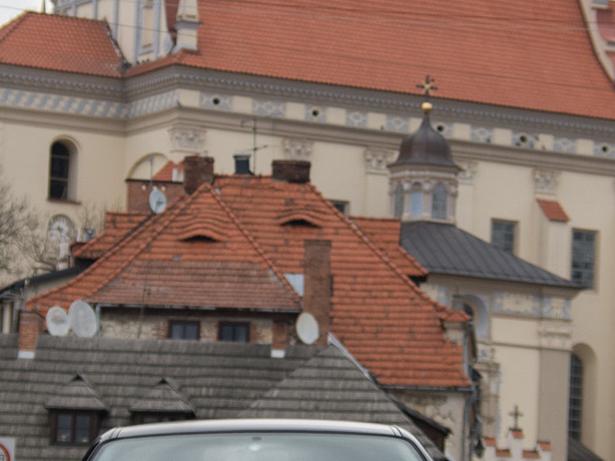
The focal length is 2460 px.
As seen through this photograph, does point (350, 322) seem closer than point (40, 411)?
No

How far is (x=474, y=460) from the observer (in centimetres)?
7232

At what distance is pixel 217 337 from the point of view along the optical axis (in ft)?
199

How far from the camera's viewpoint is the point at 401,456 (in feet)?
36.3

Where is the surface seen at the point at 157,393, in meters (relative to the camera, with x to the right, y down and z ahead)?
(-3.24, 3.50, 52.79)

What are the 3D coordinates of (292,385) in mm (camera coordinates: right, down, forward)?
(-332, 3368, 53176)

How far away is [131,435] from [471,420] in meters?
56.1

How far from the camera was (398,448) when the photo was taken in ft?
36.4

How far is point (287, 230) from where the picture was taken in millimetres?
69539

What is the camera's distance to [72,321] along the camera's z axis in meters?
56.7

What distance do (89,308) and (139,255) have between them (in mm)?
5646

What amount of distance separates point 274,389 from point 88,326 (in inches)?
221

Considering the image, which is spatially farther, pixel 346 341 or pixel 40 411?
pixel 346 341

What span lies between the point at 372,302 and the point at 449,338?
2915 millimetres

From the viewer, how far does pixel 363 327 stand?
6669 centimetres

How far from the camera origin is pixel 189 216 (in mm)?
63741

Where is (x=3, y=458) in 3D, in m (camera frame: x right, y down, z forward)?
(-2.86, 2.15, 23.00)

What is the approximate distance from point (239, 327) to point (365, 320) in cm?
706

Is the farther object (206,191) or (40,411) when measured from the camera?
(206,191)

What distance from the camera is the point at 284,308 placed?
6050 centimetres

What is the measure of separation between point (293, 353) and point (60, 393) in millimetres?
5853
